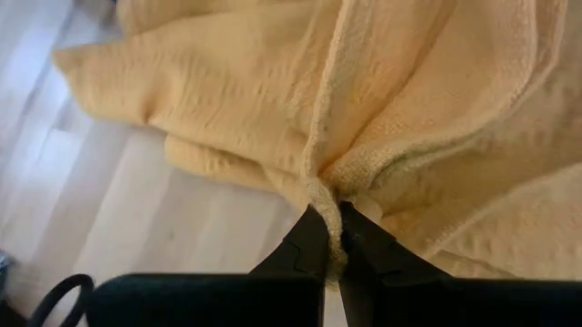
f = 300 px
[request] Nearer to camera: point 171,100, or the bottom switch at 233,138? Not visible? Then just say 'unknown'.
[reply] unknown
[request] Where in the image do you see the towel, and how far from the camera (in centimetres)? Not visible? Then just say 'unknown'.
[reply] 325,193, 10 cm
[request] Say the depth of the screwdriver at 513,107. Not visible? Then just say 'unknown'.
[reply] unknown
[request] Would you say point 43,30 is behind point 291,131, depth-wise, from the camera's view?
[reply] Yes
